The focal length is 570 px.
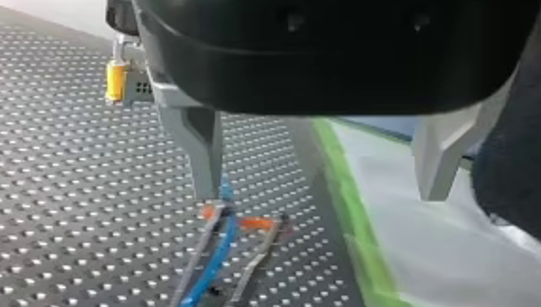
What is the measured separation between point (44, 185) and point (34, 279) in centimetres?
11.2

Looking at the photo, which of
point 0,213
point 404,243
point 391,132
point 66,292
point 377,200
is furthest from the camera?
point 391,132

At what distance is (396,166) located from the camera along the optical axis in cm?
83.4

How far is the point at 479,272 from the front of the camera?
2.146 ft

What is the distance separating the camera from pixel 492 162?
869 mm

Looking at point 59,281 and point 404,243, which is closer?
point 59,281

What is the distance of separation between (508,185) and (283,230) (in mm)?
456

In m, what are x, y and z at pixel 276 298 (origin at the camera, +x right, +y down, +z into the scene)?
(0.005, 0.116, 0.457)

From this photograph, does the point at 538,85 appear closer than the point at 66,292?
No

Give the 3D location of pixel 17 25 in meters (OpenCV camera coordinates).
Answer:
(-0.324, -0.165, 0.745)

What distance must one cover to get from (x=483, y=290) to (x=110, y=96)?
440 millimetres

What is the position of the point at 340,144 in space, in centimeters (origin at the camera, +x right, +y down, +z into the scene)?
(10.0, -1.3, 81.8)

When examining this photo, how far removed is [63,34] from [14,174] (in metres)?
0.35

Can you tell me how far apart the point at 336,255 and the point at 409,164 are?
36.6cm

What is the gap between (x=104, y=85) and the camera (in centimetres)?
68.5

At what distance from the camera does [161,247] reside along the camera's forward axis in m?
0.46

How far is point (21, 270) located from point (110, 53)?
45.2 centimetres

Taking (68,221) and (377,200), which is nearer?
(68,221)

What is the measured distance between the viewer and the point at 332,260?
0.54m

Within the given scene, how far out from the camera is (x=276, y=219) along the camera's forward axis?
56.5 cm

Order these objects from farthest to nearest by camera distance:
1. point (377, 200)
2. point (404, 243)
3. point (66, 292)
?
1. point (377, 200)
2. point (404, 243)
3. point (66, 292)

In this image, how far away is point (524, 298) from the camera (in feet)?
2.08

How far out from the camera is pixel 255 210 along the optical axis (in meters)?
0.56
